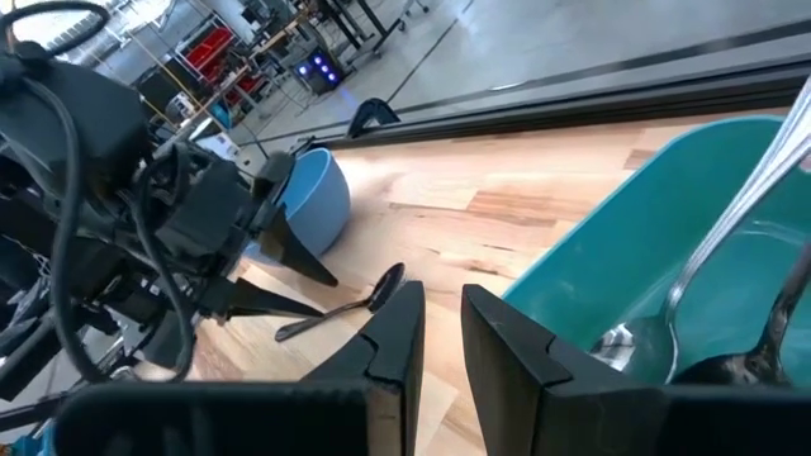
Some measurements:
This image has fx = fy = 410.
If I poke the teal bin at pixel 598,283 on its right side, will it slide toward the centre of the photo?

yes

Suppose the robot picks up the silver spoon at pixel 638,347, then the metal utensil at pixel 389,280. Which way does its hand move between the picks, right or left?

left

Which word wrongly describes where the silver spoon at pixel 638,347 is relative to the metal utensil at pixel 389,280, left or right?

left

